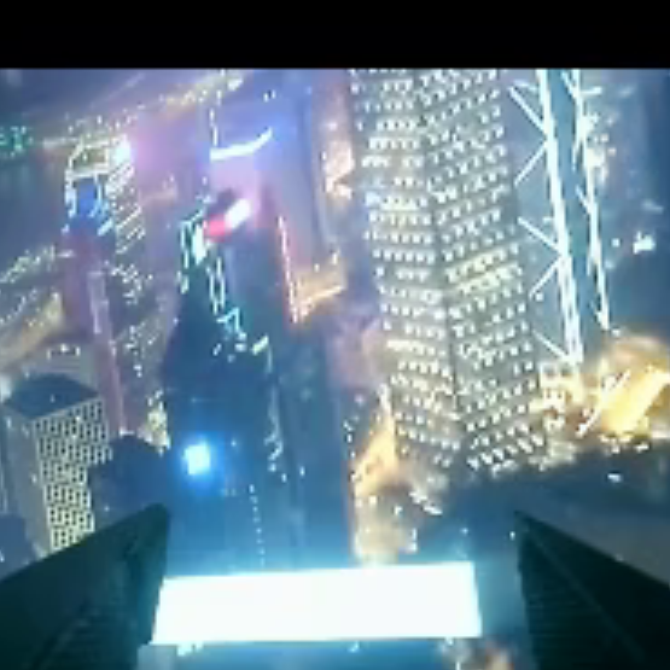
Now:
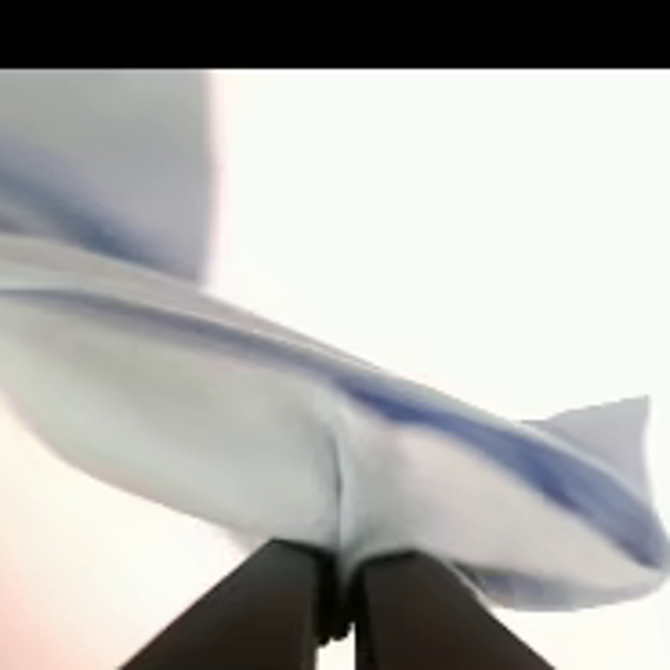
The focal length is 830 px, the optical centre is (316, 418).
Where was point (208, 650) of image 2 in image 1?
on the gripper
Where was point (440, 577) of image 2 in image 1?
on the gripper
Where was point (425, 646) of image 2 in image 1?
on the gripper
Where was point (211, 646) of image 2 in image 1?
on the gripper
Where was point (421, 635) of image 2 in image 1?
on the gripper
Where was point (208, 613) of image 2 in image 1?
on the gripper
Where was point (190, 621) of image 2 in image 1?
on the gripper
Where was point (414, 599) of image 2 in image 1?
on the gripper
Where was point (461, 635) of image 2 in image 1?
on the gripper
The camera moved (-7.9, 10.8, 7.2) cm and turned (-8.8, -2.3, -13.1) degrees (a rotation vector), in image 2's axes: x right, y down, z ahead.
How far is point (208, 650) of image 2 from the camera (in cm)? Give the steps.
Match in image 1: it moves with the camera, so can't triangulate
Depth by eye ≈ 10.4 cm
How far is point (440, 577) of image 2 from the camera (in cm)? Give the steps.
Match in image 1: it moves with the camera, so can't triangulate
Depth by eye ≈ 13.1 cm
